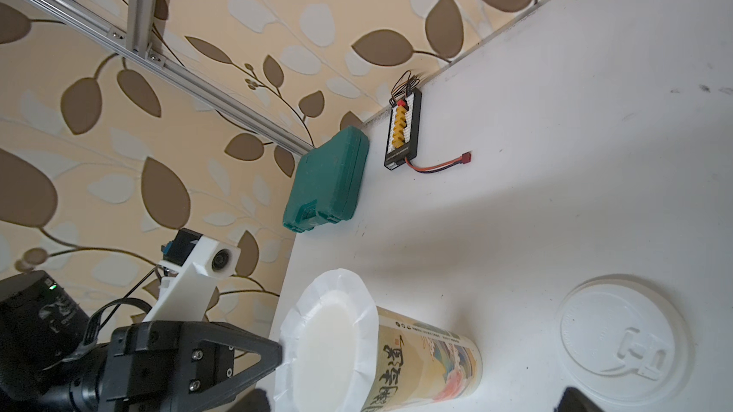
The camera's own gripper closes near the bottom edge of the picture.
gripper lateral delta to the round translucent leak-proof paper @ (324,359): Left: 2.4 in.
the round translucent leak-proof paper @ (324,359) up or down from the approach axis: Down.
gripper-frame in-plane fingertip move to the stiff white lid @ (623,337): Right: 6.7 in, down: 3.0 in.
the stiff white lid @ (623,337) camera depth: 9.0 in.
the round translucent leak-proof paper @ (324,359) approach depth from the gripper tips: 3.5 in.
